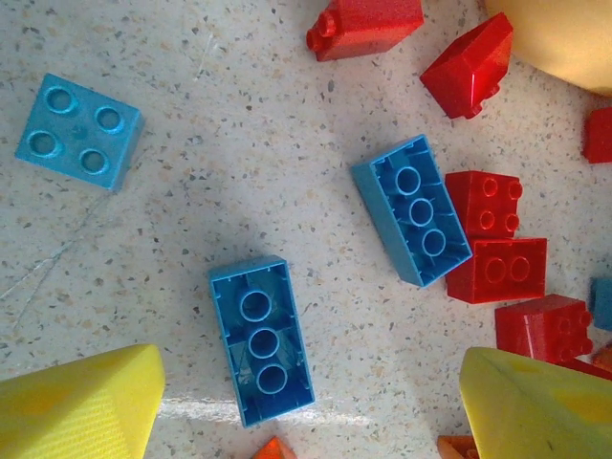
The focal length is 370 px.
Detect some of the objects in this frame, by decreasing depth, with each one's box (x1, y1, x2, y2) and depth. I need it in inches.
1. orange toy brick: [592, 341, 612, 372], 9.3 in
2. blue toy brick: [590, 278, 612, 331], 9.1 in
3. red toy brick: [582, 107, 612, 164], 8.6 in
4. red toy brick: [495, 295, 593, 363], 8.0 in
5. red toy brick: [447, 238, 547, 304], 7.4 in
6. red toy brick: [445, 171, 523, 238], 7.2 in
7. beige rounded object: [485, 0, 612, 96], 6.7 in
8. blue toy brick: [352, 135, 471, 287], 6.6 in
9. red toy brick: [421, 13, 514, 119], 6.5 in
10. blue toy brick: [209, 256, 315, 427], 6.2 in
11. red toy brick: [306, 0, 424, 61], 5.7 in
12. blue toy brick: [15, 74, 144, 191], 5.0 in

